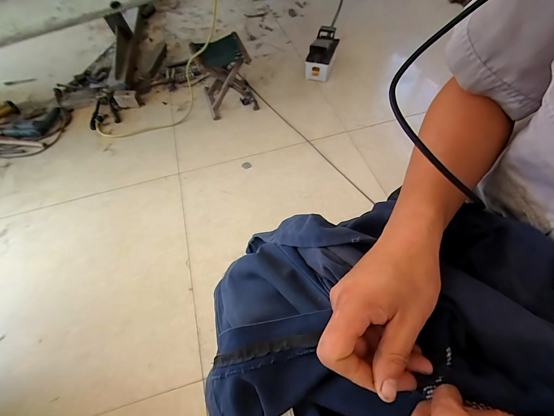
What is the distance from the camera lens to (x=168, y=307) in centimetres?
88.4

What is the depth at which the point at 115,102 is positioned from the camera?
4.797ft

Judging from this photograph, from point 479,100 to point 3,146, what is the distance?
6.211 feet

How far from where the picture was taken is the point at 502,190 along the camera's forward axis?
11.29 inches

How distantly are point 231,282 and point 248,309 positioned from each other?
0.055 meters

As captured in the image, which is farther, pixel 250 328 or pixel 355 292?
pixel 250 328

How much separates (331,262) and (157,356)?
0.774 m

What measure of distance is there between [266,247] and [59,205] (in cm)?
112.6

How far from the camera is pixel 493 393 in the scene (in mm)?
199

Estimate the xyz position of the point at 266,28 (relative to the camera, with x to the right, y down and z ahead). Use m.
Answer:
(-0.076, -1.295, 1.918)

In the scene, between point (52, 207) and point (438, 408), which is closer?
point (438, 408)

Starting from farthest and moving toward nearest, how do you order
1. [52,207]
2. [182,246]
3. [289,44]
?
1. [289,44]
2. [52,207]
3. [182,246]

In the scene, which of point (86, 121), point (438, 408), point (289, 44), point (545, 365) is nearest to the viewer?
point (438, 408)

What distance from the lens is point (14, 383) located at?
79.5cm

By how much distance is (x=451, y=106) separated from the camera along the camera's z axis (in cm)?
27.4

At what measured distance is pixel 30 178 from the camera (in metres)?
1.275

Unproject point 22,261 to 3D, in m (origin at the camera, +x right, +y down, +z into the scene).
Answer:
(-0.992, 0.210, 1.036)

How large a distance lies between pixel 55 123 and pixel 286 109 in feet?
3.973

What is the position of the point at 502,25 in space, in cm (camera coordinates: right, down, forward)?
(18.6, -15.1, 22.0)

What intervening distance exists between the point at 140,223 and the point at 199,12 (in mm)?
1833

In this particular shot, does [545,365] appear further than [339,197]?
No

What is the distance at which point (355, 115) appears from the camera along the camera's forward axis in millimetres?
1371

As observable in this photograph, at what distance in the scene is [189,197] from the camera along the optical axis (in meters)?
1.126
